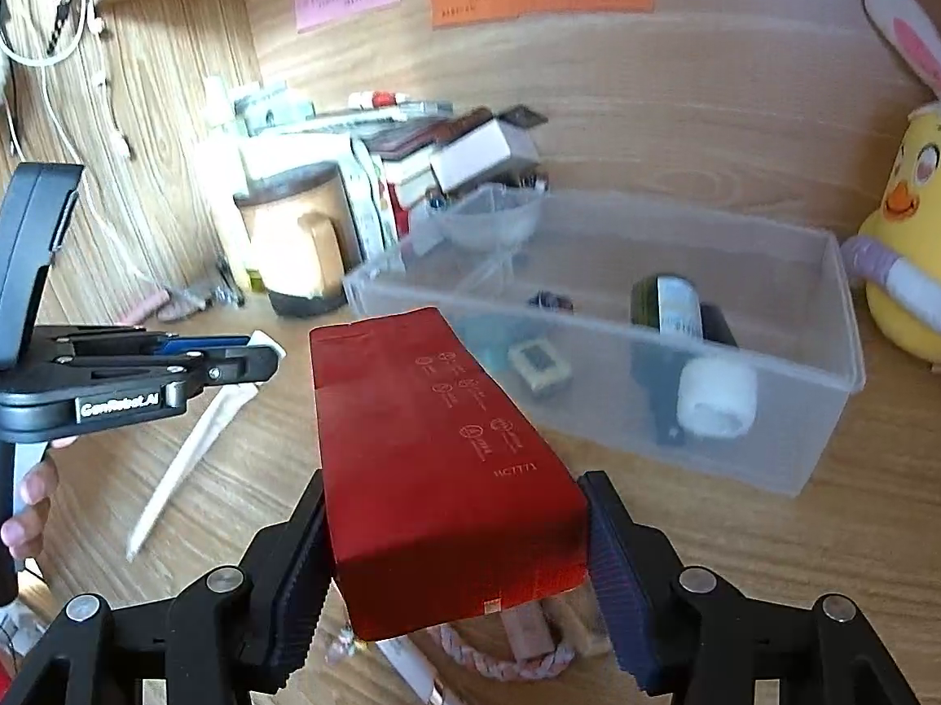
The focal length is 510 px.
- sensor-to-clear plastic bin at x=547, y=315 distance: 21 cm
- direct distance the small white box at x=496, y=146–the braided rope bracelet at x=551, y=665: 36 cm
